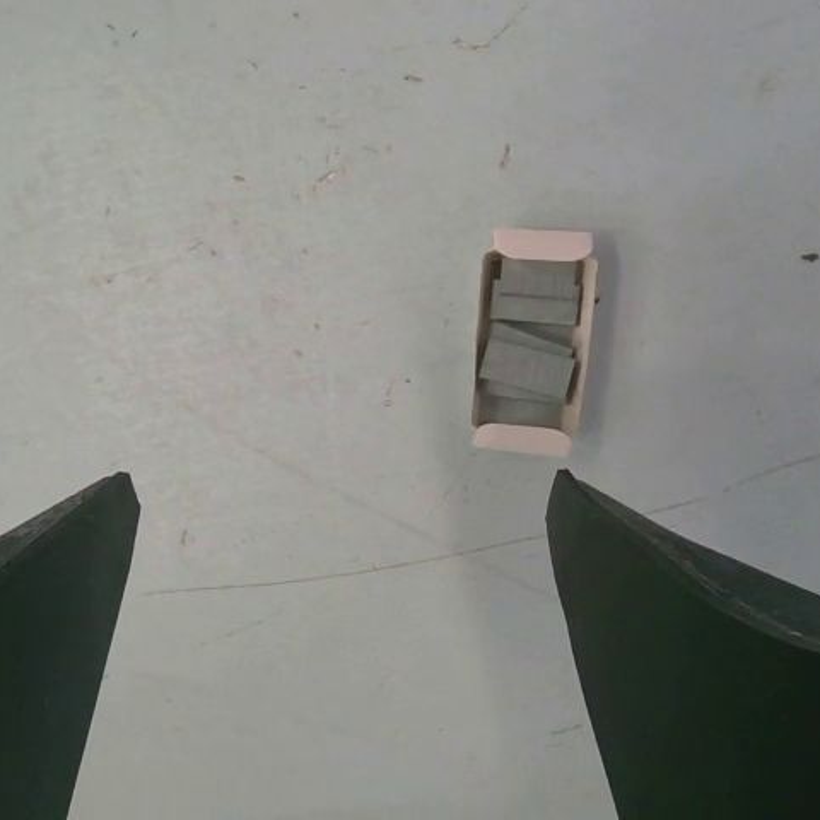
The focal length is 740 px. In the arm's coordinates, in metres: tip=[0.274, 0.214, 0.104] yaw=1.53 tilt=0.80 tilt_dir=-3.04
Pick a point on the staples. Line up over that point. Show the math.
Staples: at (527, 363)
Going straight down, the gripper lands at: (379, 433)
Offset right in the image ~ 0.045 m
Offset up in the image ~ 0.024 m
Image right, in the arm's axes = (cos(yaw), sin(yaw)) = (cos(1.53), sin(1.53)) = (0.041, 0.999)
Image up, in the arm's axes = (-sin(yaw), cos(yaw)) = (-0.999, 0.041)
Move = offset right * image right + offset up * image up = 0.045 * (0.041, 0.999) + 0.024 * (-0.999, 0.041) = (-0.022, 0.046) m
New position = tip + move = (0.274, 0.214) + (-0.022, 0.046) = (0.252, 0.260) m
Length of the move = sqrt((-0.022)**2 + 0.046**2) = 0.051 m
Lined up already (within 0.02 m)? 0.051 >= 0.02, so no
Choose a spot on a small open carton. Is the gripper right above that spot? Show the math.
Small open carton: at (542, 246)
Going straight down, the gripper lands at: (379, 433)
Offset right in the image ~ 0.048 m
Offset up in the image ~ 0.058 m
Image right, in the arm's axes = (cos(yaw), sin(yaw)) = (cos(1.53), sin(1.53)) = (0.041, 0.999)
Image up, in the arm's axes = (-sin(yaw), cos(yaw)) = (-0.999, 0.041)
Move = offset right * image right + offset up * image up = 0.048 * (0.041, 0.999) + 0.058 * (-0.999, 0.041) = (-0.056, 0.050) m
New position = tip + move = (0.274, 0.214) + (-0.056, 0.050) = (0.218, 0.264) m
Length of the move = sqrt((-0.056)**2 + 0.050**2) = 0.075 m
Lined up (within 0.02 m)? 0.075 >= 0.02, so no
